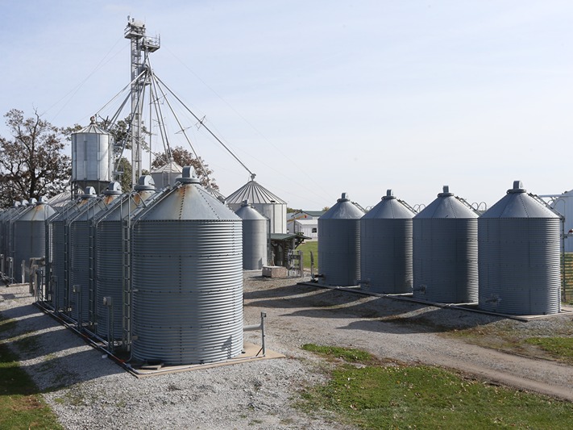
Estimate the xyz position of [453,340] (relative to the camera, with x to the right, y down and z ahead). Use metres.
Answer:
(5.76, 4.34, 19.64)

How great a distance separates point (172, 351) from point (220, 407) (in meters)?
2.97

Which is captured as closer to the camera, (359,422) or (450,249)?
(359,422)

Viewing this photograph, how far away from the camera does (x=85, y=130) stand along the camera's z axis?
2664 centimetres

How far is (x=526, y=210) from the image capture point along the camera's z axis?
2289cm

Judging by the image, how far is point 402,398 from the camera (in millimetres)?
13029

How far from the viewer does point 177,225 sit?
1478cm

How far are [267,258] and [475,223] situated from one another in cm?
2047

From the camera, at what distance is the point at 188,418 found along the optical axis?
11.6 metres

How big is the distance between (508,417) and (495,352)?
6.39 meters

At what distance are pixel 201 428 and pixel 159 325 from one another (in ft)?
13.7

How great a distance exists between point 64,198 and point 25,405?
135 ft

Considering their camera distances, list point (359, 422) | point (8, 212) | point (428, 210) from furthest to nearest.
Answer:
point (8, 212), point (428, 210), point (359, 422)

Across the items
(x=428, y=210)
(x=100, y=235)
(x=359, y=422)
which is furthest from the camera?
(x=428, y=210)

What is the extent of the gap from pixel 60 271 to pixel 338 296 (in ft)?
45.3

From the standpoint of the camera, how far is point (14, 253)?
34.1m

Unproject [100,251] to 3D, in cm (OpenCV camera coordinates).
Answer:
(-588, 115, 1791)

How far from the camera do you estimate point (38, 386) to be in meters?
14.2

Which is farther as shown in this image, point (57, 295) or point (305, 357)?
point (57, 295)

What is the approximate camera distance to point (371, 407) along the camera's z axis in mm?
12392

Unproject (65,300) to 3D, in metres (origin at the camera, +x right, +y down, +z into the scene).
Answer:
(-8.74, 3.38, 22.44)

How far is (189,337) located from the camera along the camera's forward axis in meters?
14.7

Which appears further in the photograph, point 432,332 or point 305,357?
point 432,332
